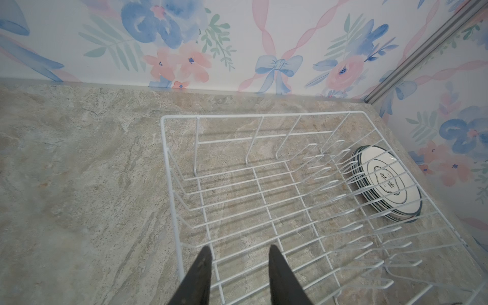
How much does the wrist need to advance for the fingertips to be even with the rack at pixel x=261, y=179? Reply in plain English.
The rack at pixel x=261, y=179 is 24.4 centimetres ahead.
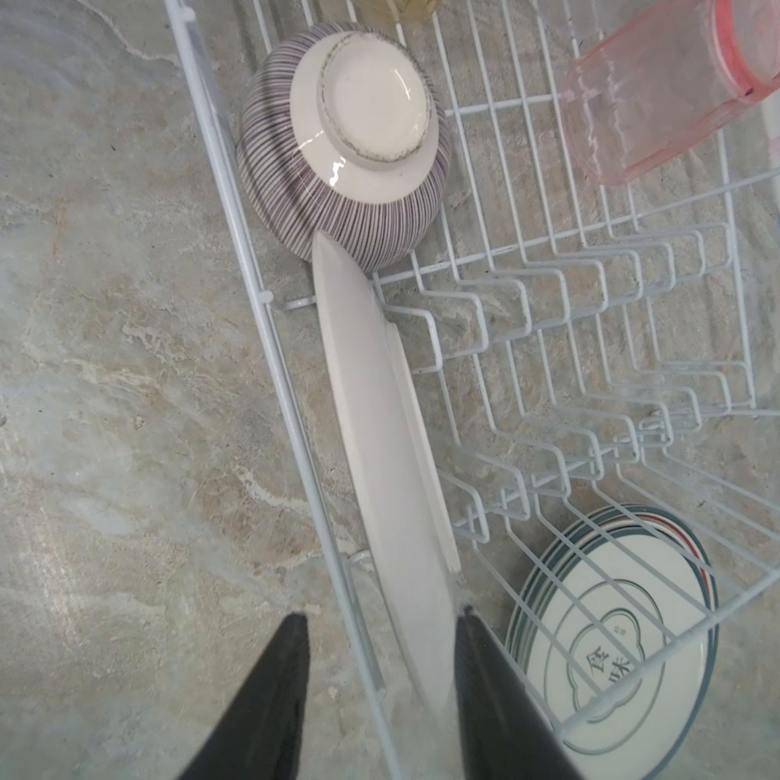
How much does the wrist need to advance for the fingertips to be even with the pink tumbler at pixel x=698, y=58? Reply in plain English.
The pink tumbler at pixel x=698, y=58 is 20.2 centimetres ahead.
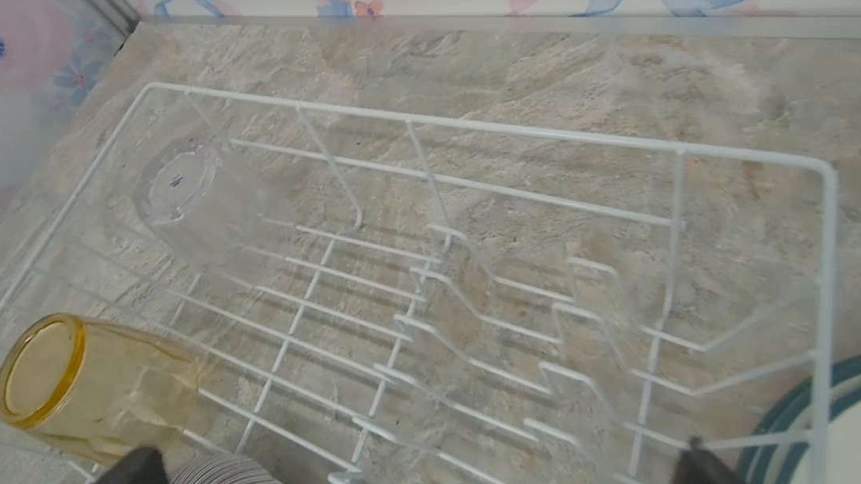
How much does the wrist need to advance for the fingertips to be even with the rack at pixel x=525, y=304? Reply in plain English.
The rack at pixel x=525, y=304 is 21.3 centimetres ahead.
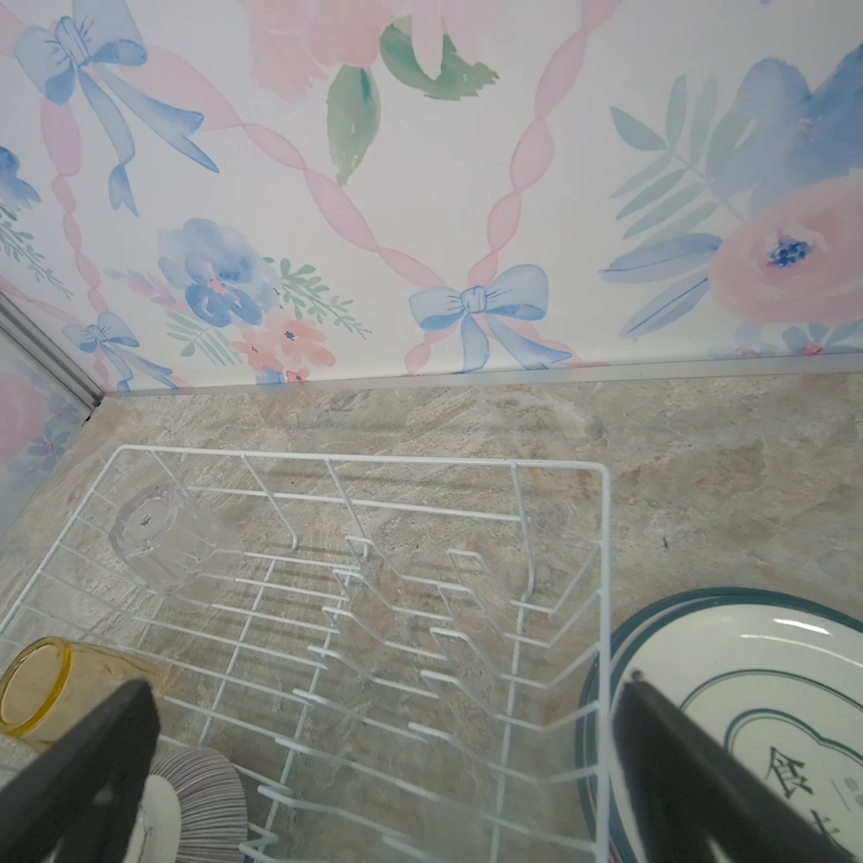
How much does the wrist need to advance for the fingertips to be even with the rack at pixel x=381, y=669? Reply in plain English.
The rack at pixel x=381, y=669 is 20.0 centimetres ahead.
